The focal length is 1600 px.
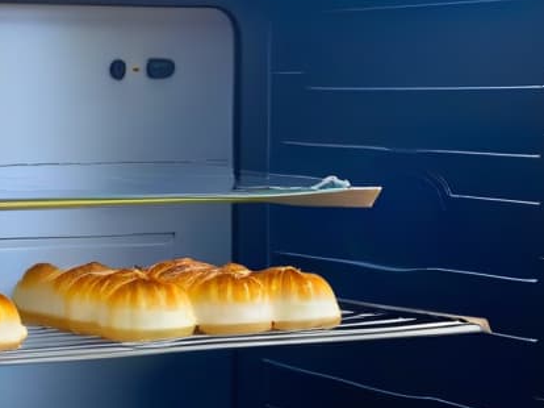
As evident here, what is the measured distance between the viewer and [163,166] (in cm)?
176

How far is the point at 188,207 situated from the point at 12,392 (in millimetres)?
295

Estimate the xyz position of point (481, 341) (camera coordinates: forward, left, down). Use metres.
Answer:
(1.66, -0.22, 0.14)

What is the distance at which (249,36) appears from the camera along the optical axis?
182 cm

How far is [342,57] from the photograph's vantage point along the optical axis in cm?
180

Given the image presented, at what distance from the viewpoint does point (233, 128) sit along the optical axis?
1829 mm

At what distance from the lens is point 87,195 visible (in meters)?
1.35

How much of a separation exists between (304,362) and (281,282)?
312 mm

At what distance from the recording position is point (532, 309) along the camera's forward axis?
5.20ft

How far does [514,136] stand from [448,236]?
0.14 meters

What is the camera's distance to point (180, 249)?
71.2 inches

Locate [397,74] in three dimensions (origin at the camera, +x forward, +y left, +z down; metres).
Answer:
(1.75, -0.14, -0.14)

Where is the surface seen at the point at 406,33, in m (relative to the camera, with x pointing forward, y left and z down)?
(1.74, -0.14, -0.18)

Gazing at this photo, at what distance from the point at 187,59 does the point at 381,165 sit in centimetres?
25

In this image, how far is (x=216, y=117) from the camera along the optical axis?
5.96 ft

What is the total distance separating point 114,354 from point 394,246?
1.65 feet

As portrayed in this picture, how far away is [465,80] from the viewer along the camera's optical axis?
5.47 ft

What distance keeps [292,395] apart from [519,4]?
0.55 metres
